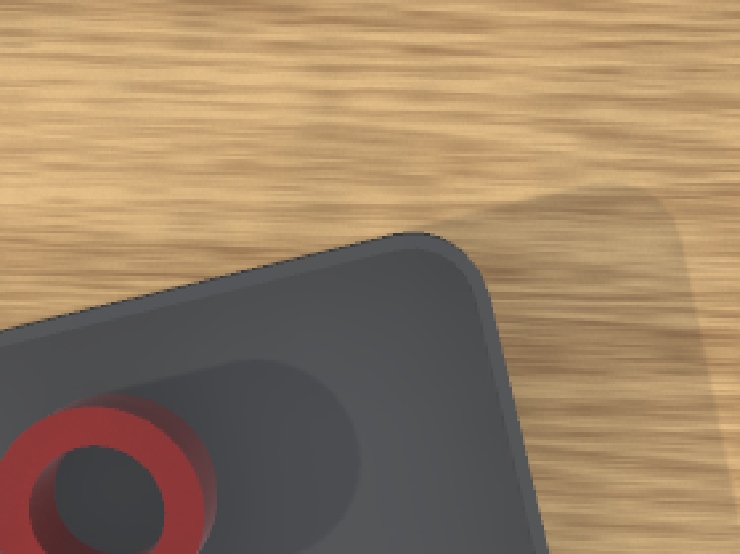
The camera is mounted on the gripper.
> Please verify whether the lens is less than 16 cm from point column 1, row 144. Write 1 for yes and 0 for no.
0
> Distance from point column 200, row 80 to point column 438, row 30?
5.8 cm
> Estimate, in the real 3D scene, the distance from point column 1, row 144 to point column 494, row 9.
12.3 cm
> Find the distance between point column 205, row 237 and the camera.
28.8 cm
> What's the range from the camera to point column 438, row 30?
28.3 cm
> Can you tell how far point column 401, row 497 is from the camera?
28.7 cm
